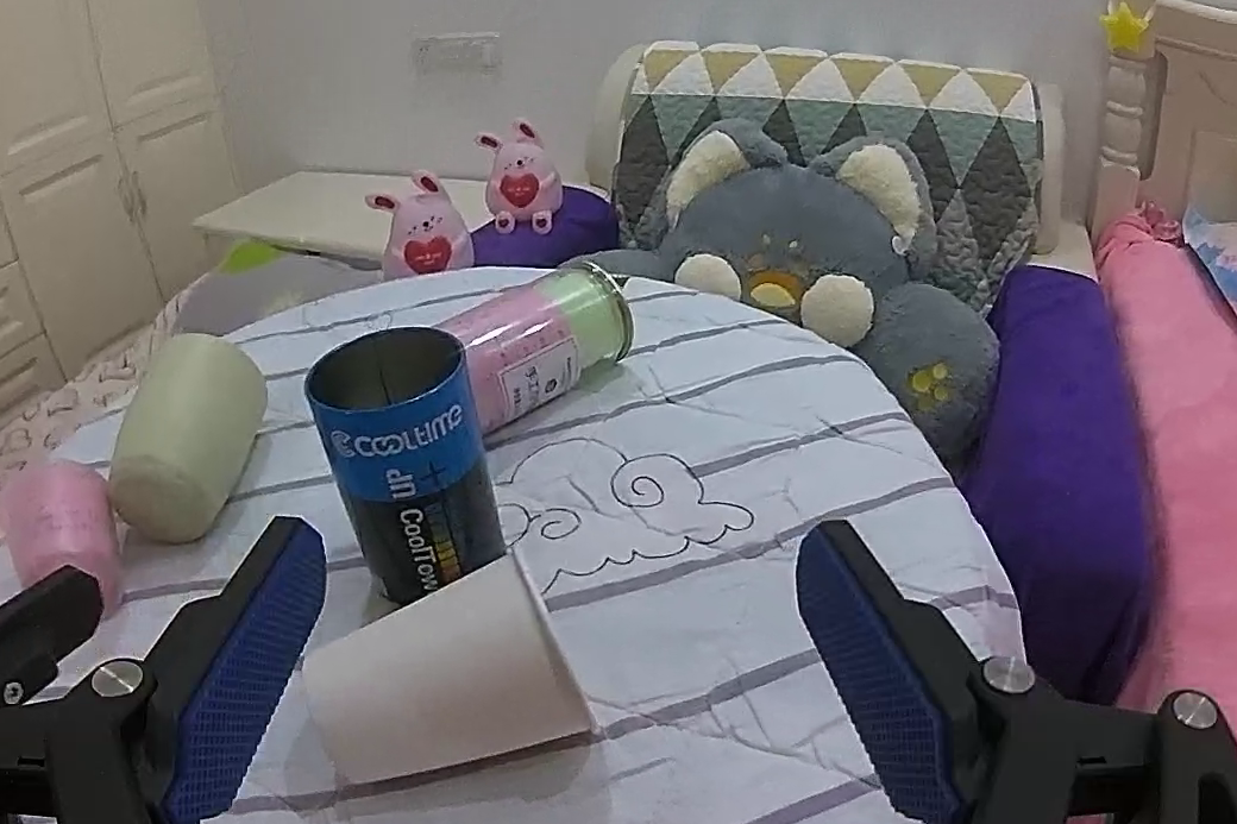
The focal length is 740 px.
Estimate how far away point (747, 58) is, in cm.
107.8
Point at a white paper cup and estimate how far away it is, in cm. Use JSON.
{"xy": [453, 673], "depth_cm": 20.5}
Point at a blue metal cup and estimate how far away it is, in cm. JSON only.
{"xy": [412, 465], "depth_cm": 26.3}
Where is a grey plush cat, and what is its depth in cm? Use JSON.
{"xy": [822, 263], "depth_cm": 87.4}
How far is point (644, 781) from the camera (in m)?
0.215
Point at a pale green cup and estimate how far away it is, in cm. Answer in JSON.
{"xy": [186, 435], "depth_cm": 33.7}
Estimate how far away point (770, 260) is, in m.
0.908
